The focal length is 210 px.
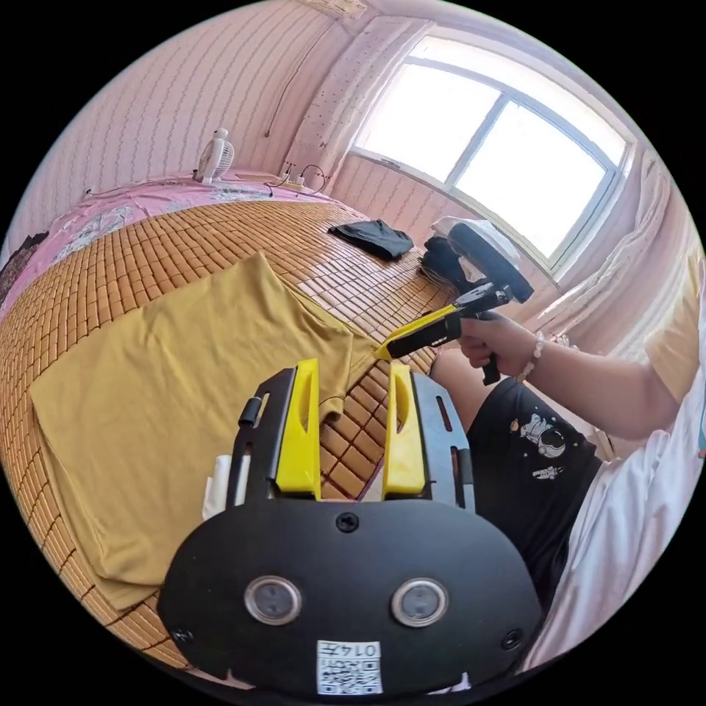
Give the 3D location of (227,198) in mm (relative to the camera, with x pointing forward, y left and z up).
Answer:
(529, 466, 583)

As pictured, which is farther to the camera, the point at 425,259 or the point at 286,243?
the point at 425,259

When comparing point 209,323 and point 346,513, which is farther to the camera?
point 209,323

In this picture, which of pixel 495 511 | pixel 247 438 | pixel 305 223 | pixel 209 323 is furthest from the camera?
pixel 305 223

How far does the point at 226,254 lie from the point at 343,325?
0.927ft

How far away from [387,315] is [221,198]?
2.492 feet

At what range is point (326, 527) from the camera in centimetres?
4.4

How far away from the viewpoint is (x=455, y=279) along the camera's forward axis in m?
0.570

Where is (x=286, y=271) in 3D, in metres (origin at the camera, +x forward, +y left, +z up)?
(0.356, 0.130, 0.165)

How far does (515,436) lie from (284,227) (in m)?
0.681

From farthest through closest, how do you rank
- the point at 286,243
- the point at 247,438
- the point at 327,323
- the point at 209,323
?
the point at 286,243 > the point at 327,323 > the point at 209,323 > the point at 247,438

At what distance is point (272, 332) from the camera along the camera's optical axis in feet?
0.828

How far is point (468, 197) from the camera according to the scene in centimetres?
107.4

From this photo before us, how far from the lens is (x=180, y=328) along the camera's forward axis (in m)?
0.201

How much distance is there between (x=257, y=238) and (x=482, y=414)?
0.562 m

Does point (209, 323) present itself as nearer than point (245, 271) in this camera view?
Yes

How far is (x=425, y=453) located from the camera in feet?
0.232

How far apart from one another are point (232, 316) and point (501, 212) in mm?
1759

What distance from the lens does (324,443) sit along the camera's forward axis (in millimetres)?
196

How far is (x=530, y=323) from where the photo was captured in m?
1.080

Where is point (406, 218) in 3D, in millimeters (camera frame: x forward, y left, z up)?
(1252, -360, 1005)

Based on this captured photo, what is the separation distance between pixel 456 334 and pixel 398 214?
146.0 centimetres

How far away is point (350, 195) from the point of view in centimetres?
132.3
